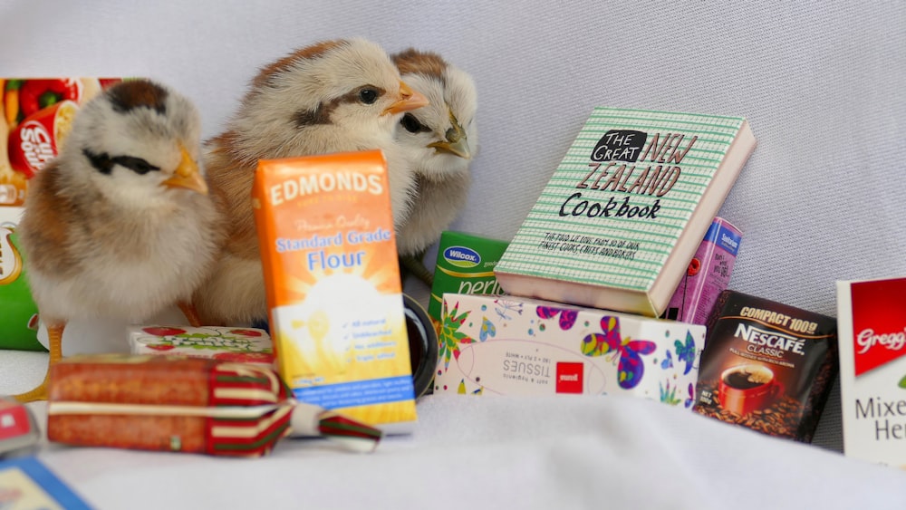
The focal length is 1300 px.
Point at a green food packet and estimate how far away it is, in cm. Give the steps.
Position in the image: (464, 268)
Endpoints: (428, 313), (489, 239)
Size in pixels = √((489 − 428)² + (313 − 239)²) = 96 px
Actual size ≈ 2.3 cm
Distance = focal length × actual size / size in pixels = 1300 × 2.3 / 96 = 31.1 cm
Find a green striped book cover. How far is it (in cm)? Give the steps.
Position in the image: (627, 208)
Endpoints: (522, 295), (743, 118)
Size in pixels = √((743 − 522)² + (295 − 118)²) = 283 px
Actual size ≈ 6.1 cm
Distance = focal length × actual size / size in pixels = 1300 × 6.1 / 283 = 28.0 cm
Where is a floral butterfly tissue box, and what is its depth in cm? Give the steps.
Position in the image: (564, 351)
Endpoints: (439, 340), (698, 361)
Size in pixels = √((698 − 439)² + (361 − 340)²) = 260 px
Actual size ≈ 5.2 cm
Distance = focal length × actual size / size in pixels = 1300 × 5.2 / 260 = 26.0 cm
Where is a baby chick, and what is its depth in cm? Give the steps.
Position in the image: (120, 213)
Endpoints: (43, 398), (166, 88)
Size in pixels = √((166 − 43)² + (398 − 88)²) = 334 px
Actual size ≈ 6.6 cm
Distance = focal length × actual size / size in pixels = 1300 × 6.6 / 334 = 25.7 cm
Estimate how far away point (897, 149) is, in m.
0.28
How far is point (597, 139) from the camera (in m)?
0.30
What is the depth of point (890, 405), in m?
0.25
